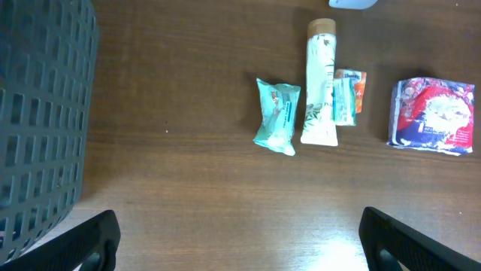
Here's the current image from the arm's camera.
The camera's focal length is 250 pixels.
sideways offset the tube at [319, 135] vs gripper
[m] Round it.
right 0.13
Along the approach axis only, how far from the fingertips to the tube at [319, 135]? [m] Round it.
0.29
With respect to the gripper, is the teal packet at [279, 95] located on the left or on the right?
right
What depth would a depth sensor at the camera report for the teal packet at [279, 95]? [m] Round it.
0.39
